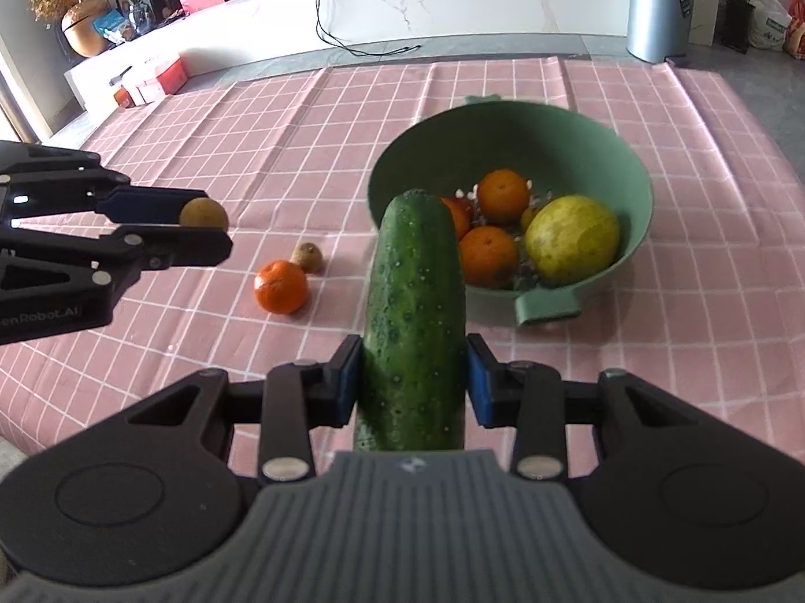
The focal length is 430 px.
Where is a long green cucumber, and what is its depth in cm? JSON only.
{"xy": [414, 314], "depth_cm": 12.6}
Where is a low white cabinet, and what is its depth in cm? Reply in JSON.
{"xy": [478, 3], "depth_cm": 150.6}
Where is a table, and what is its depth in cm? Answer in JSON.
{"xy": [738, 314], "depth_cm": 26.4}
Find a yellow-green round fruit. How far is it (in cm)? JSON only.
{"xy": [572, 239], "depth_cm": 27.3}
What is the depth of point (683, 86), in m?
0.48
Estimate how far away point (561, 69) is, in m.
0.53
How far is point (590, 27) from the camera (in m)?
1.49
